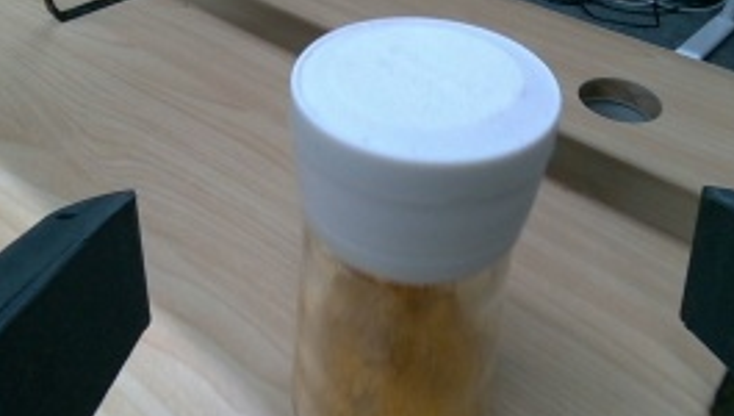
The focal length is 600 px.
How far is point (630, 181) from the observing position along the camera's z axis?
0.321 metres

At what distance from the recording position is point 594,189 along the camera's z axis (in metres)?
0.315

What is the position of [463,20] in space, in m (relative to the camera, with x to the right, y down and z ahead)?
(0.073, -0.141, 0.447)

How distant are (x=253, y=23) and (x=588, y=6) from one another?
1.561 m

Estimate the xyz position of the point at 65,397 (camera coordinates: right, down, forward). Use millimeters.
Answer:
(-37, 24, 75)

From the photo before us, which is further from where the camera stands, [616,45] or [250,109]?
[616,45]

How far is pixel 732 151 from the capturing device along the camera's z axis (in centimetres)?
34.4

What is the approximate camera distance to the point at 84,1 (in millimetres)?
449

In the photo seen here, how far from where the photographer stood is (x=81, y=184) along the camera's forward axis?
304mm

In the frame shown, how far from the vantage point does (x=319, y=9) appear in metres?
0.452

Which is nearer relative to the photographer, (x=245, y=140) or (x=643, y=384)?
(x=643, y=384)

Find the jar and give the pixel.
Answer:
(403, 298)

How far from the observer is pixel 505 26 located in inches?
17.43

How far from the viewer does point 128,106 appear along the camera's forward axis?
13.92 inches

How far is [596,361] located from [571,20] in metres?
0.301

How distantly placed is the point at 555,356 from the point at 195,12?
13.84 inches

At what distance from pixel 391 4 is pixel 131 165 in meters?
0.246

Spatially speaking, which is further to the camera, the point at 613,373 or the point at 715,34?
the point at 715,34
